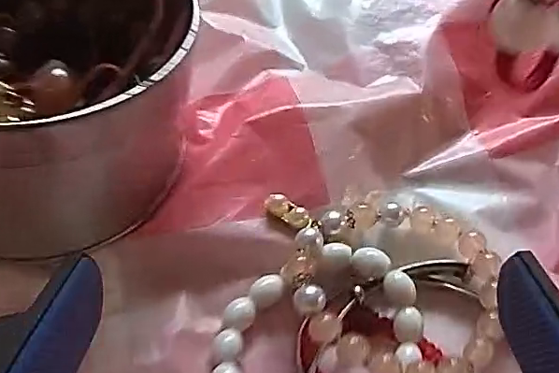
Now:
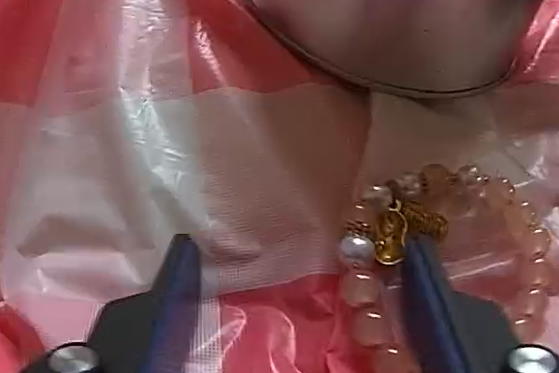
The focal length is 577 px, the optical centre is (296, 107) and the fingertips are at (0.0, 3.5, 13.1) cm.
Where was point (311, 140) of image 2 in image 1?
out of view
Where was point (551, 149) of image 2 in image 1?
[187, 316]
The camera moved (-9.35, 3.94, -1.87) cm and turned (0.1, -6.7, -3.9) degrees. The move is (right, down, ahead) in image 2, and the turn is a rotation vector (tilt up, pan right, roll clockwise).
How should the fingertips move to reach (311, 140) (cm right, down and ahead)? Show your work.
In image 1: out of view, so can't triangulate
Depth ≈ 14.9 cm
Right of the camera = (x − centre x) × depth ÷ focal length = (311 − 296) × 14.9 ÷ 577 = 0.4 cm
Down from the camera = (y − centre y) × depth ÷ focal length = (140 − 107) × 14.9 ÷ 577 = 0.9 cm
From the fingertips = (right, down, depth) − fingertips = (0.4, 0.9, 14.9) − (0.0, 3.5, 13.1) = (0.4, -2.6, 1.8) cm
Between the fingers? no
